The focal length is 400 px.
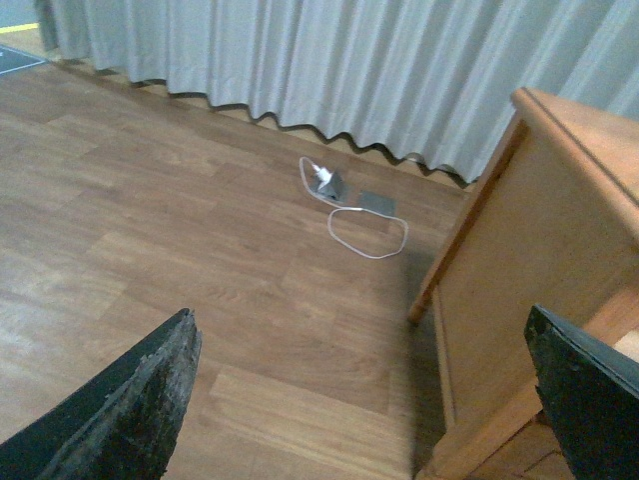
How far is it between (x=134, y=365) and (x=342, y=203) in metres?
1.226

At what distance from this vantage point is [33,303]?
72.5 centimetres

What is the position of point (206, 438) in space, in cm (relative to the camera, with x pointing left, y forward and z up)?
(17.4, 60.8, -29.5)

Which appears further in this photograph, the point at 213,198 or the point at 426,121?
the point at 426,121

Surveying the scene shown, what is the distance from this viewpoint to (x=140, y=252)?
2.931ft

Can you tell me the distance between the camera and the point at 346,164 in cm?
153.3

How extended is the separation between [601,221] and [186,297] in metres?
0.719

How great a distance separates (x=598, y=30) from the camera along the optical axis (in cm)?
118.9

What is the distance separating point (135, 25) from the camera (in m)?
1.445

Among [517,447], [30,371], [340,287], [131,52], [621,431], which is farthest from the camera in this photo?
[131,52]

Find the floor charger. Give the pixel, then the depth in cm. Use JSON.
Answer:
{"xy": [329, 185], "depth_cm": 129.7}

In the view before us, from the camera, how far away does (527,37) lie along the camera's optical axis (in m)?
1.284

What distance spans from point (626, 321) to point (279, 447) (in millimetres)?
503

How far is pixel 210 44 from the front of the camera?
1.445 metres

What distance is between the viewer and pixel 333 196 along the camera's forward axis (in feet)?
4.249

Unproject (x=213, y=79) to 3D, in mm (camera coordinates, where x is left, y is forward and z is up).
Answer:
(405, 1513, 633)

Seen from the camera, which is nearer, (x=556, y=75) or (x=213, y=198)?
(x=213, y=198)

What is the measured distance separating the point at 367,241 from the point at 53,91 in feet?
4.134
